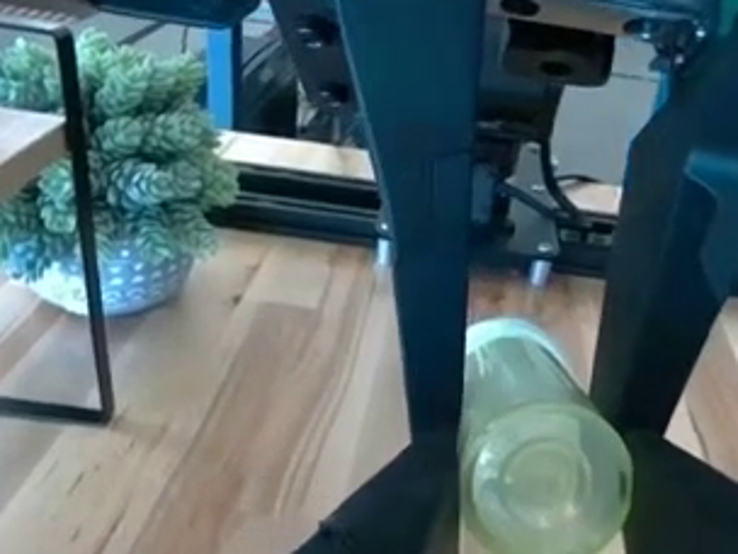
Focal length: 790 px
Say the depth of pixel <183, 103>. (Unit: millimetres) 443mm
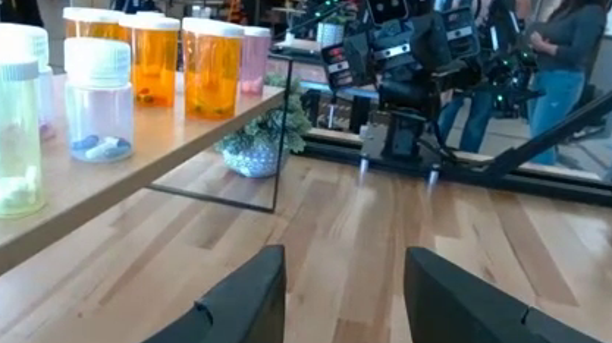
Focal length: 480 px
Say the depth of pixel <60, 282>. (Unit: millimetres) 393mm
